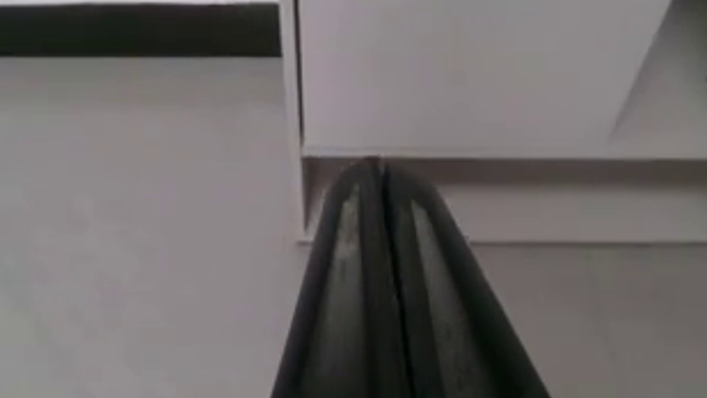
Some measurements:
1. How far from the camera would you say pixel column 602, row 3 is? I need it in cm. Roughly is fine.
52 centimeters or so.
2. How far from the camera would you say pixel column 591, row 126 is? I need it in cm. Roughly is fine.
62 centimeters or so.
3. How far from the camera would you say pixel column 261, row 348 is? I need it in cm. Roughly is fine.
69 centimeters or so.
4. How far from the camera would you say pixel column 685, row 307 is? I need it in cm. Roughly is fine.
74 centimeters or so.
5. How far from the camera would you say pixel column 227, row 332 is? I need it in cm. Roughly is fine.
70 centimeters or so.
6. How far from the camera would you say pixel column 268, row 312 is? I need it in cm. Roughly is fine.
71 centimeters or so.
